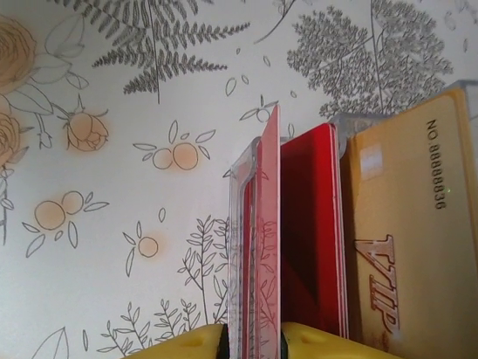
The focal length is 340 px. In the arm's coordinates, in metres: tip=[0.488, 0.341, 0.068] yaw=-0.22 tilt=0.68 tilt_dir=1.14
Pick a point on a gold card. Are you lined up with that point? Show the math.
Gold card: pixel (412, 262)
Going straight down, the gripper lands at: (252, 339)
Error right in the picture: about 0.038 m
Error up in the picture: about 0.019 m
Picture right, in the arm's axes = (cos(yaw), sin(yaw)) = (cos(-0.22), sin(-0.22)) = (0.976, -0.218)
Picture up, in the arm's axes = (-sin(yaw), cos(yaw)) = (0.218, 0.976)
Move = error right * picture right + error up * picture up = 0.038 * (0.976, -0.218) + 0.019 * (0.218, 0.976) = (0.041, 0.010) m
Goal = tip + move = (0.488, 0.341) + (0.041, 0.010) = (0.529, 0.351) m
Distance to move = sqrt(0.041^2 + 0.010^2) = 0.042 m
Lined up (within 0.02 m)? 0.042 >= 0.02, so no
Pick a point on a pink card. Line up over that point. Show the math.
Pink card: pixel (269, 218)
Going straight down, the gripper lands at: (252, 339)
Error right in the picture: about 0.000 m
Error up in the picture: about 0.029 m
Picture right, in the arm's axes = (cos(yaw), sin(yaw)) = (cos(-0.22), sin(-0.22)) = (0.976, -0.218)
Picture up, in the arm's axes = (-sin(yaw), cos(yaw)) = (0.218, 0.976)
Move = error right * picture right + error up * picture up = 0.000 * (0.976, -0.218) + 0.029 * (0.218, 0.976) = (0.006, 0.028) m
Goal = tip + move = (0.488, 0.341) + (0.006, 0.028) = (0.494, 0.369) m
Distance to move = sqrt(0.006^2 + 0.028^2) = 0.029 m
Lined up before the move (within 0.02 m)? 0.029 >= 0.02, so no
